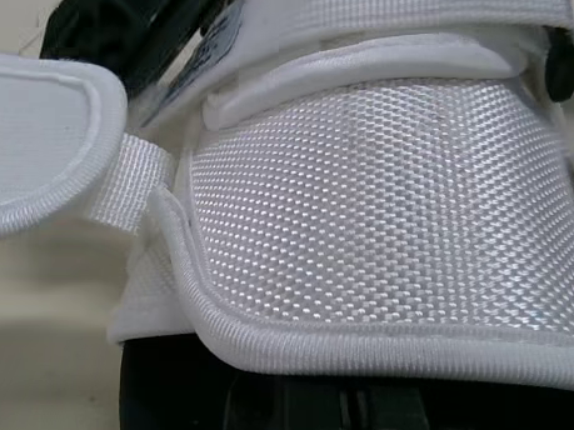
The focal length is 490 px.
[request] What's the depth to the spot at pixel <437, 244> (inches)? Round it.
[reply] Somewhere near 3 in.
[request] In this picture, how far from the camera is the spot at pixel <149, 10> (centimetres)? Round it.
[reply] 12 cm.
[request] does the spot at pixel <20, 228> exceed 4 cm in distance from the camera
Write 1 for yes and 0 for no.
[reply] 1
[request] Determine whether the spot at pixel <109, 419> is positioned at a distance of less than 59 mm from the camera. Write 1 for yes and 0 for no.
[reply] 0
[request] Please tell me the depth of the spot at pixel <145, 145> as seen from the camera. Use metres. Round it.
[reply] I'd say 0.10 m.
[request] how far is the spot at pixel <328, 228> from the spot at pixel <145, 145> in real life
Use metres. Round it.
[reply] Estimated: 0.05 m.
